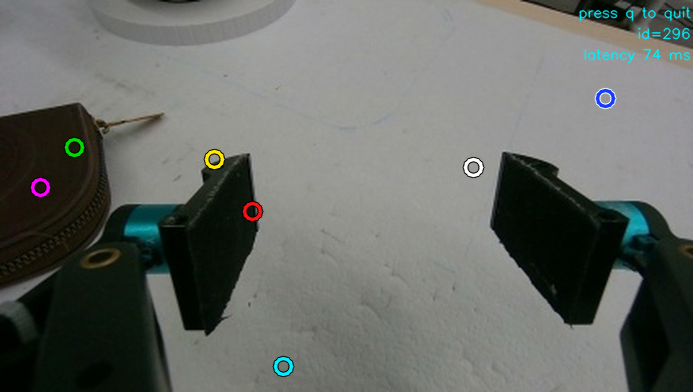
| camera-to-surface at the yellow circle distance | 19.4 centimeters |
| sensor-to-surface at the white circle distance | 19.6 centimeters |
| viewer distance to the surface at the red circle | 11.0 centimeters |
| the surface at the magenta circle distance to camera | 14.9 centimeters |
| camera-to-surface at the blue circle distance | 23.6 centimeters |
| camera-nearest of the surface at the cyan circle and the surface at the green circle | the surface at the cyan circle |
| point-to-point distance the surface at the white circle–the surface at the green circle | 19.9 centimeters |
